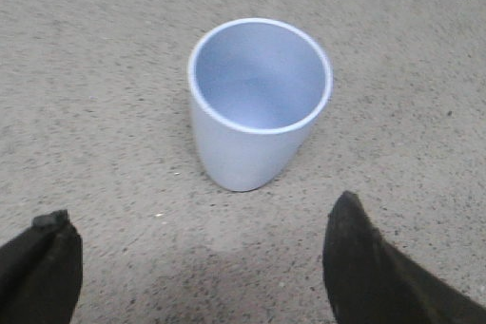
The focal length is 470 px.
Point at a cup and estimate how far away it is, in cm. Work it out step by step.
Pixel: (260, 74)
Endpoints: (205, 168), (289, 25)
Size in the image = √((289 - 205)² + (168 - 25)²) = 166 px
True size ≈ 10.7 cm
Distance from the camera = focal length · true size / size in the image = 470 · 10.7 / 166 = 30.3 cm
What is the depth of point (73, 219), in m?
0.317
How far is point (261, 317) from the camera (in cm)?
29.2
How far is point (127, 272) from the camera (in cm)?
30.1
